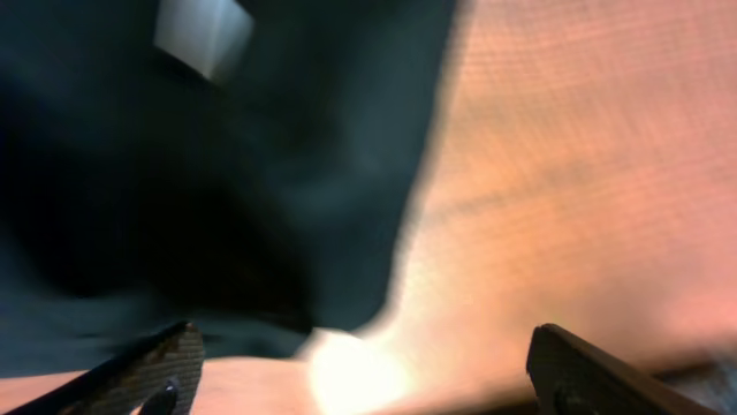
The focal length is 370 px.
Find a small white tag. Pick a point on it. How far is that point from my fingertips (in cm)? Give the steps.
Where the fingertips would meet: pixel (364, 343), depth: about 9.5 cm
Small white tag: pixel (202, 35), depth: about 13.8 cm
Ahead = object depth - fingertip depth = 13.8 - 9.5 = 4.3 cm
Right of the fingertips: about -6.0 cm
Down from the fingertips: about -9.8 cm
Distance = sqrt(ahead^2 + right^2 + down^2) = sqrt(4.3^2 + (-6.0)^2 + (-9.8)^2) = 12.3 cm
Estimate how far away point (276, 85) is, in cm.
14.9
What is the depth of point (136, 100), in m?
0.145
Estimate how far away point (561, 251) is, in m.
0.234
